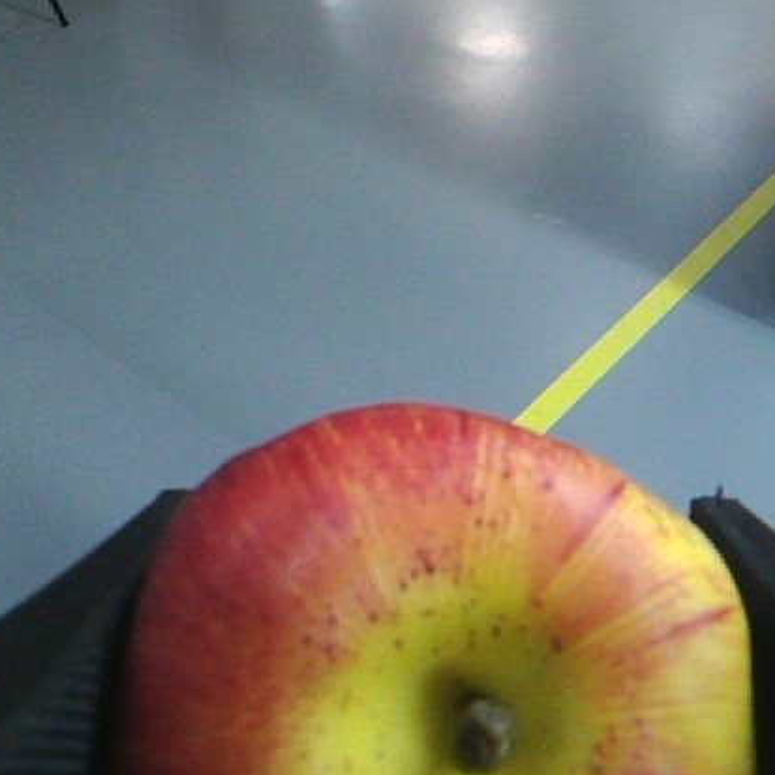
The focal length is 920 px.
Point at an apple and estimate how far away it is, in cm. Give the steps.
Position in the image: (425, 607)
Opposite edges: (137, 606), (740, 606)
Size in pixels = 740 - 137 = 603 px
Actual size ≈ 6.1 cm
Depth = focal length × actual size / size in pixels = 920 × 6.1 / 603 = 9.3 cm
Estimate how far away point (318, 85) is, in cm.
240.7
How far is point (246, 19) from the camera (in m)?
2.691
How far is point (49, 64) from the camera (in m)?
2.480
